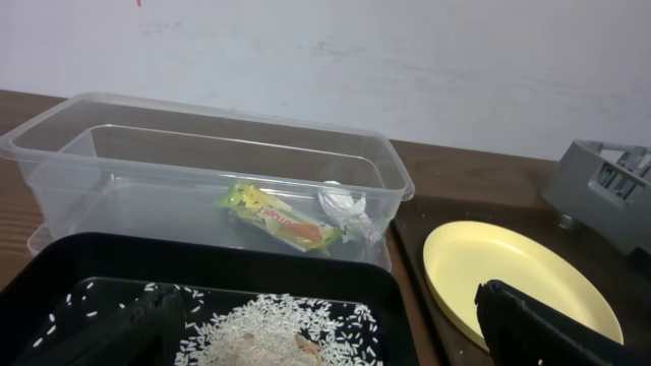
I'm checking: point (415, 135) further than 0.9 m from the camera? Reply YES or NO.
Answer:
NO.
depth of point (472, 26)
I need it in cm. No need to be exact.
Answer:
Roughly 55 cm.
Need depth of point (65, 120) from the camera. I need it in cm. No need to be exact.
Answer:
Roughly 29 cm.
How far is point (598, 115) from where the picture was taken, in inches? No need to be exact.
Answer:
Roughly 26 in.
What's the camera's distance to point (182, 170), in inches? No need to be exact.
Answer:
Roughly 10 in.
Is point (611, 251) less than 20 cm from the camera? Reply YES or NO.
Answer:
NO.
